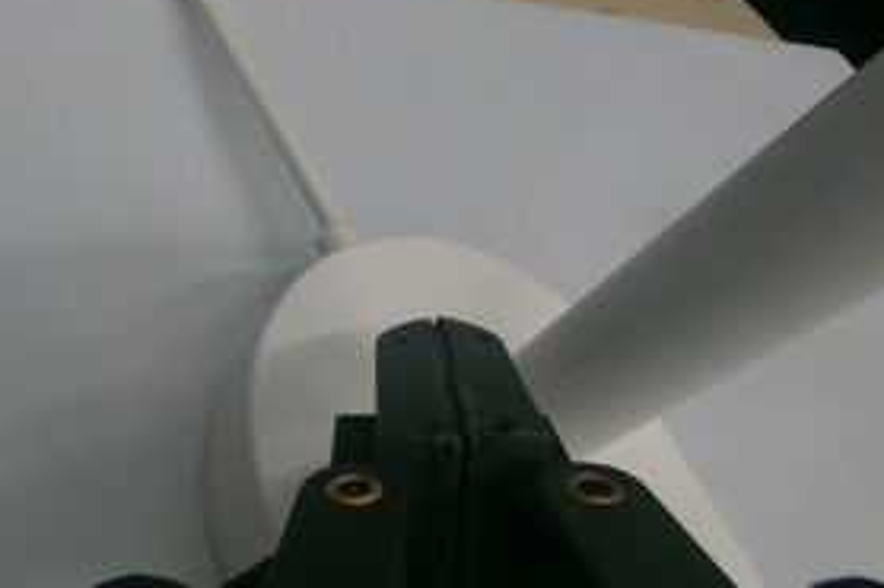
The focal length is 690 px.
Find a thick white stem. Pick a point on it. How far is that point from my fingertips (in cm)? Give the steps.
Where the fingertips would meet: at (431, 373), depth ≈ 11.2 cm
Thick white stem: at (812, 176), depth ≈ 7.5 cm
Forward = object depth − fingertip depth = 7.5 − 11.2 = -3.7 cm
Right of the fingertips ≈ 3.8 cm
Down from the fingertips ≈ -2.4 cm
Straight-line distance = √(forward² + right² + down²) = √((-3.7)² + 3.8² + (-2.4)²) = 5.8 cm
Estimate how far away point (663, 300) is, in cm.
9.1
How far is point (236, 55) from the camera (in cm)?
19.2
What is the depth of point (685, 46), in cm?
38.9
